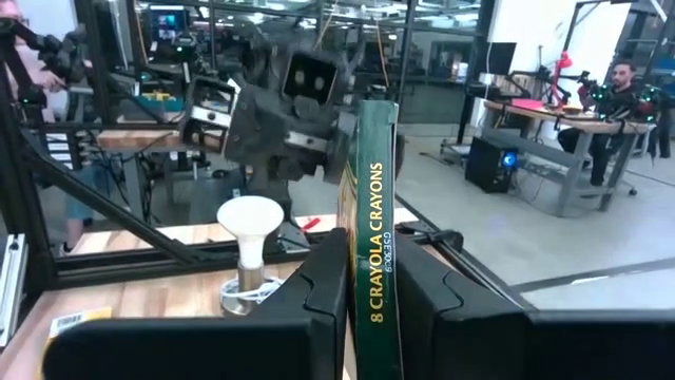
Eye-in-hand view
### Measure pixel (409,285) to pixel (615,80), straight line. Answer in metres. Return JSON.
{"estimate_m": 3.89}

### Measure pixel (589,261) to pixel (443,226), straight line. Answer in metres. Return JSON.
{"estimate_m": 1.00}

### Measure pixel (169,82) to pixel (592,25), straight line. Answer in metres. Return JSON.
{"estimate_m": 3.99}

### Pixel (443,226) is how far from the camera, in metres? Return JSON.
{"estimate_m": 2.73}

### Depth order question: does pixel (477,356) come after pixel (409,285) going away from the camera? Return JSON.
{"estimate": false}

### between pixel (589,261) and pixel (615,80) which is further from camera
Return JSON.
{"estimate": "pixel (615,80)"}

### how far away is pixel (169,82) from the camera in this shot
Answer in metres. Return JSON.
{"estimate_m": 2.32}

